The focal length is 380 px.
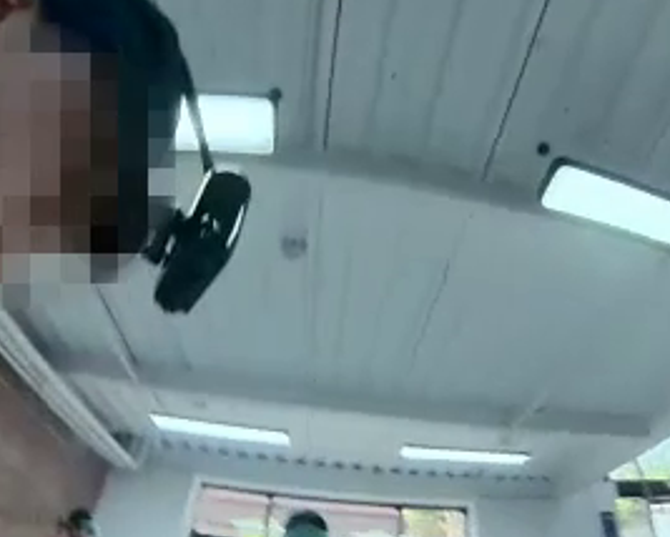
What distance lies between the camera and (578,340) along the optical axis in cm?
227.0

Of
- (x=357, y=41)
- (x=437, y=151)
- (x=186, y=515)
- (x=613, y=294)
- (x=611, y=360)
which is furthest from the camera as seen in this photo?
(x=186, y=515)

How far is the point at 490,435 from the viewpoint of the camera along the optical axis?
3239mm

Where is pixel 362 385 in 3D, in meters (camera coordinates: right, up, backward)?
(0.204, -0.912, -2.893)

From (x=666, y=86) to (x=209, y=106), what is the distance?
1781 mm

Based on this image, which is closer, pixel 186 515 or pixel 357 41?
pixel 357 41

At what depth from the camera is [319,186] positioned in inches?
66.02

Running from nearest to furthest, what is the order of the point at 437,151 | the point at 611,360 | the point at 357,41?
the point at 357,41, the point at 437,151, the point at 611,360

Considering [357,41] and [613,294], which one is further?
[613,294]

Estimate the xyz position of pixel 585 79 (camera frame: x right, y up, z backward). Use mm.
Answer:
(964, 832, -1338)

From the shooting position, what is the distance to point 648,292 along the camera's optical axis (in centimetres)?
190.1

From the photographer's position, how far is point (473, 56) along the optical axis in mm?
1409

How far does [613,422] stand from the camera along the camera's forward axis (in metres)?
2.791

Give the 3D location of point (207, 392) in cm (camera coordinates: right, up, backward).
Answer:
(-104.5, -94.5, -290.2)

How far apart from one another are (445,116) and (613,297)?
1527mm

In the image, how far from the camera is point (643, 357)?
2.274 m

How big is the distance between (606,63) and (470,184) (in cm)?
76.4

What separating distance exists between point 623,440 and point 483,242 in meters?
3.031

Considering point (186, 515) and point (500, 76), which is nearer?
point (500, 76)

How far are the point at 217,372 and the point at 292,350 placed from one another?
0.767 meters

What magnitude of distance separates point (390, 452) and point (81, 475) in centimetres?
337.1

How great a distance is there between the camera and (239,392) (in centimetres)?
292.4

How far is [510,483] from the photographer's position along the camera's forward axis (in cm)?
407.0
